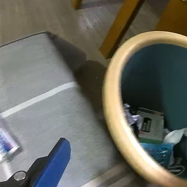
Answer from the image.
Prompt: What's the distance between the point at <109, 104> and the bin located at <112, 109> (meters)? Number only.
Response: 0.006

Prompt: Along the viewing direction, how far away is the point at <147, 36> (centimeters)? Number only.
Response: 24.7

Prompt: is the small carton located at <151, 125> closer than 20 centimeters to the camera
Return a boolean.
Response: False

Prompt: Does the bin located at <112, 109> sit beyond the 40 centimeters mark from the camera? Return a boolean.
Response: False

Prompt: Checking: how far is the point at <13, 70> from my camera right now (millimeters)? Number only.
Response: 221

